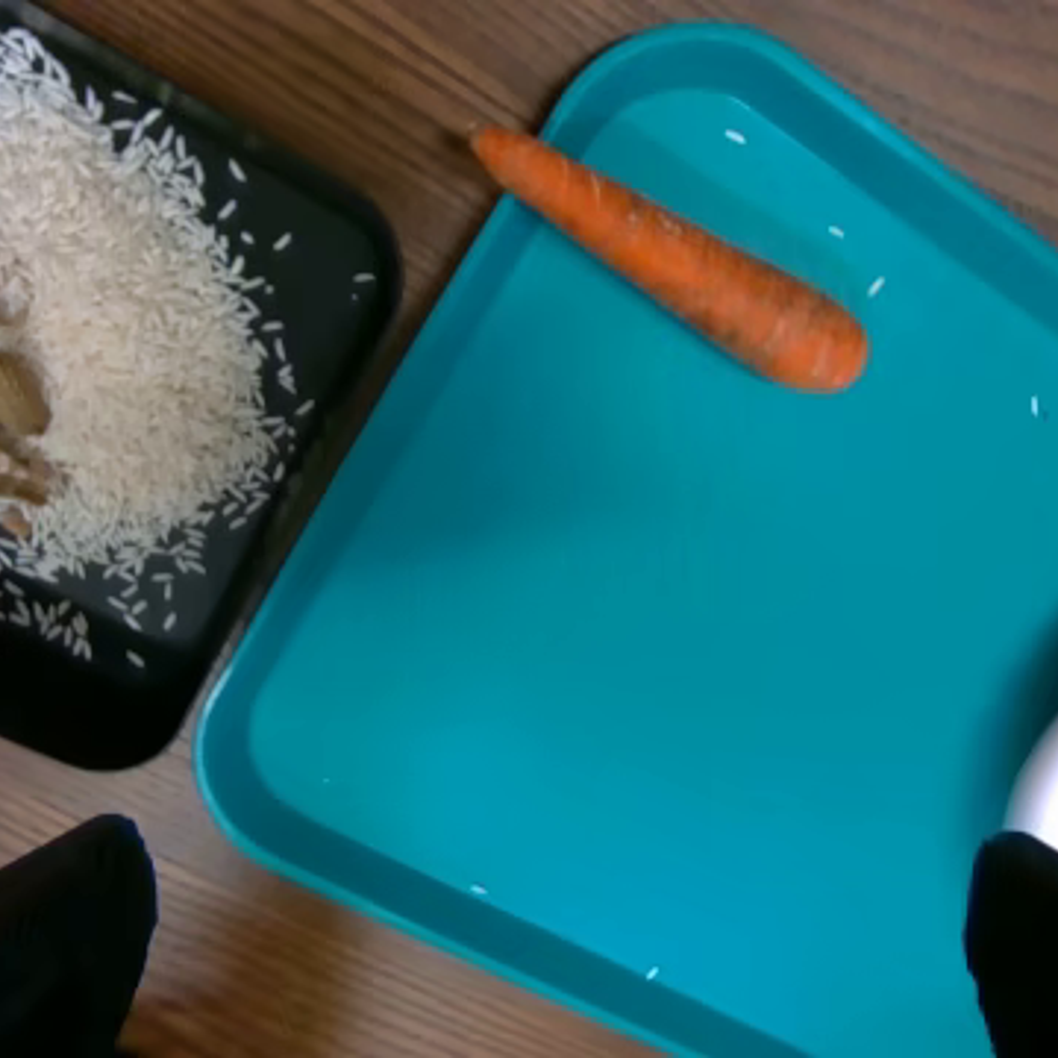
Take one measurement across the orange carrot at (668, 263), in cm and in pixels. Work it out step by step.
Physical span ≈ 12.5 cm
Opposite edges: (474, 152), (859, 372)
Span in the image = √((859 − 474)² + (372 − 152)²) = 443 px
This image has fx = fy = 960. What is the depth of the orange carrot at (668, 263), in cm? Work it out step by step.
Distance from the camera = focal length × physical span ÷ span in the image = 960 × 12.5 ÷ 443 = 27.1 cm
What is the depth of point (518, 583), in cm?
31.5
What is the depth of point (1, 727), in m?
0.277
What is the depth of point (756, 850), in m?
0.352
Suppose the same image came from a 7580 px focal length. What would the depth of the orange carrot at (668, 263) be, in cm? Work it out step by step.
Distance from the camera = focal length × physical span ÷ span in the image = 7580 × 12.5 ÷ 443 = 213.9 cm
